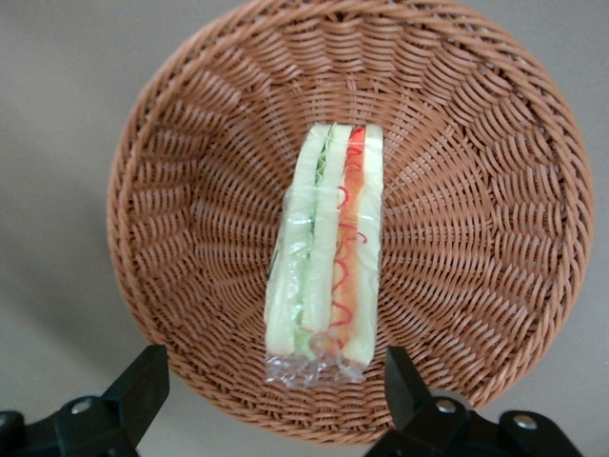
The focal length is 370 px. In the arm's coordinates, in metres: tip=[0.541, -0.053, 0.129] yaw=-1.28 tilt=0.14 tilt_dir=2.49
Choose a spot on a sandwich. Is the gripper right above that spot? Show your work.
Sandwich: at (327, 257)
Spot straight below the gripper: (279, 351)
Offset right in the picture ≈ 0.020 m
Offset up in the picture ≈ 0.037 m
Picture right, in the arm's axes = (cos(yaw), sin(yaw)) = (cos(-1.28), sin(-1.28)) = (0.287, -0.958)
Picture up, in the arm's axes = (-sin(yaw), cos(yaw)) = (0.958, 0.287)
Move = offset right × picture right + offset up × picture up = 0.020 × (0.287, -0.958) + 0.037 × (0.958, 0.287) = (0.041, -0.009) m
Goal = tip + move = (0.541, -0.053) + (0.041, -0.009) = (0.582, -0.062) m
Distance to move = √(0.041² + (-0.009)²) = 0.042 m
Lined up (within 0.02 m)? 0.042 ≥ 0.02, so no
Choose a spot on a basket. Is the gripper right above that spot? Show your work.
Basket: at (191, 191)
Spot straight below the gripper: (279, 351)
Offset right in the picture ≈ -0.087 m
Offset up in the picture ≈ 0.054 m
Picture right, in the arm's axes = (cos(yaw), sin(yaw)) = (cos(-1.28), sin(-1.28)) = (0.287, -0.958)
Picture up, in the arm's axes = (-sin(yaw), cos(yaw)) = (0.958, 0.287)
Move = offset right × picture right + offset up × picture up = -0.087 × (0.287, -0.958) + 0.054 × (0.958, 0.287) = (0.027, 0.099) m
Goal = tip + move = (0.541, -0.053) + (0.027, 0.099) = (0.568, 0.046) m
Distance to move = √(0.027² + 0.099²) = 0.103 m
Lined up (within 0.02 m)? 0.103 ≥ 0.02, so no
